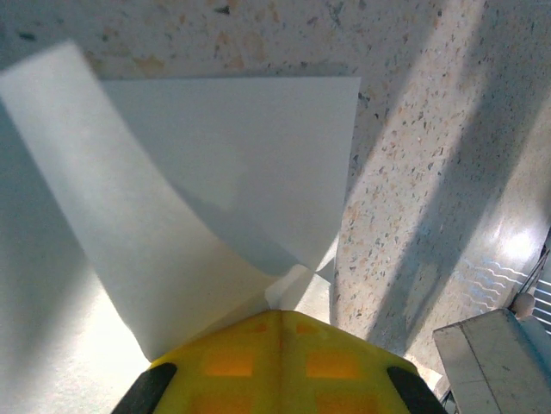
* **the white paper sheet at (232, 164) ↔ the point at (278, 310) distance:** 4 cm
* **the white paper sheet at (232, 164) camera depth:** 7 cm
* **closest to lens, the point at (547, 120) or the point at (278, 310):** the point at (278, 310)
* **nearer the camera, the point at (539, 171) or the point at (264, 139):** the point at (264, 139)
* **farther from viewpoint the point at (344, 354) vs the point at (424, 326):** the point at (424, 326)
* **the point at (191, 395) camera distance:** 6 cm
